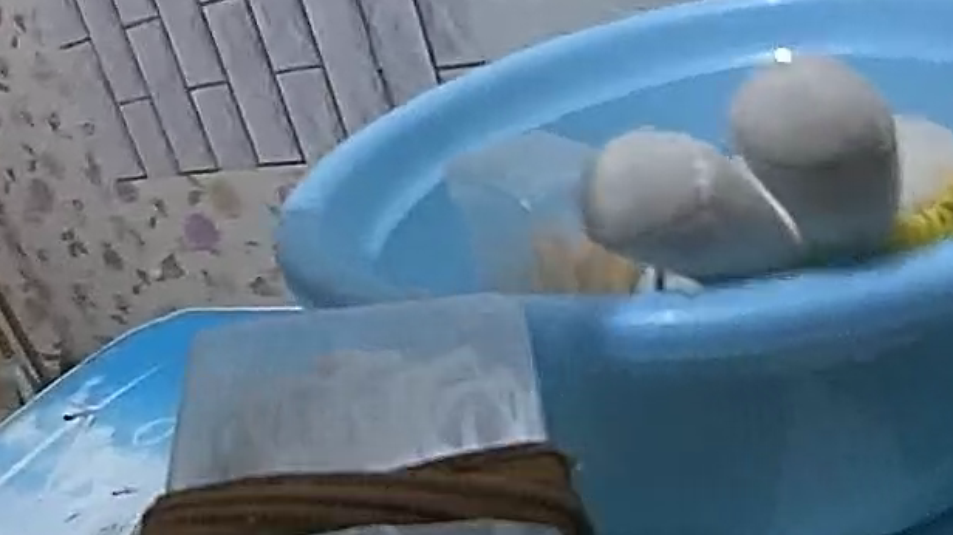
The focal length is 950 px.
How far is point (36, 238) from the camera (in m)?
1.54
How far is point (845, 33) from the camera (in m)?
0.30
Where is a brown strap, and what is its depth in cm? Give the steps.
Position in the image: (515, 483)
Edge pixels: (155, 502), (588, 518)
Size in the image = √((588 - 155)² + (518 - 502)²) = 433 px
Actual size ≈ 5.4 cm
Depth = focal length · actual size / size in the image = 950 · 5.4 / 433 = 11.8 cm
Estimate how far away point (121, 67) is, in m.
1.17
